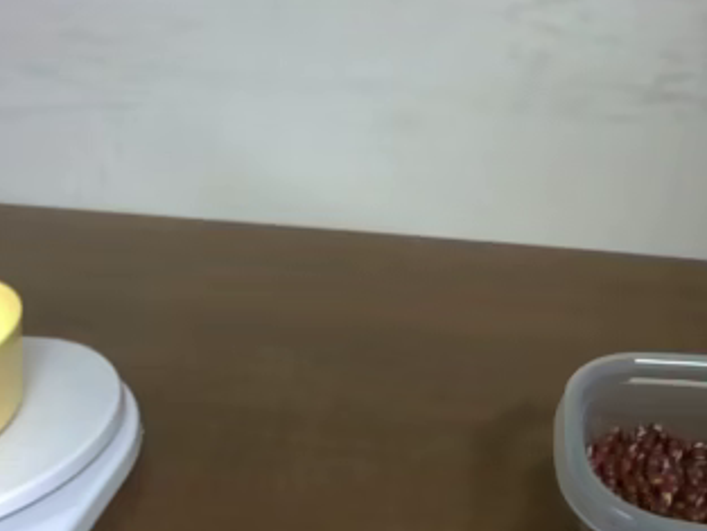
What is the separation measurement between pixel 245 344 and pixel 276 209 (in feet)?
0.659

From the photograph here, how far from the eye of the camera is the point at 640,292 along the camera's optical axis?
53.5 centimetres

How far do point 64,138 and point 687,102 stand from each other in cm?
51.0

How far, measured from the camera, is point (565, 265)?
579 millimetres

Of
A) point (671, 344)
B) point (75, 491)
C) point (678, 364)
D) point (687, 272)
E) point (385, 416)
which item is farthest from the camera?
point (687, 272)

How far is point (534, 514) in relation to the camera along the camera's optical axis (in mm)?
331

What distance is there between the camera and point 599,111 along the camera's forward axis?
1.832ft

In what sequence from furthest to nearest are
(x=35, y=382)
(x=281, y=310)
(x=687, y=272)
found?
(x=687, y=272), (x=281, y=310), (x=35, y=382)

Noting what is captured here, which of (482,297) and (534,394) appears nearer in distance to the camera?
(534,394)

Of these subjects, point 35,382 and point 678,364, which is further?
point 35,382

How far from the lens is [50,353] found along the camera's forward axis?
40.3cm

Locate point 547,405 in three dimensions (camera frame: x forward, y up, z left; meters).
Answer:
(0.408, -0.081, -0.112)

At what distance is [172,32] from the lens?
0.611 m

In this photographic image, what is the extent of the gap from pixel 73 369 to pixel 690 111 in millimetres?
458

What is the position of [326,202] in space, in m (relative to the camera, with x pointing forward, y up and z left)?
(0.643, 0.053, 0.020)

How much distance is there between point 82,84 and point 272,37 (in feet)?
0.543

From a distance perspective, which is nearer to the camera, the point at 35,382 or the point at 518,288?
the point at 35,382

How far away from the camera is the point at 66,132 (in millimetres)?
669

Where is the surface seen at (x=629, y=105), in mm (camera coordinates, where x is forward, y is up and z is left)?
(550, 125, -214)

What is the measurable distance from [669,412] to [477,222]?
0.324m

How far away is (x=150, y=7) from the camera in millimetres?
606

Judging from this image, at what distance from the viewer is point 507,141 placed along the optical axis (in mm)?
585

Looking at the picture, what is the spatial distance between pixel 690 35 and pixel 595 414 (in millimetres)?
348
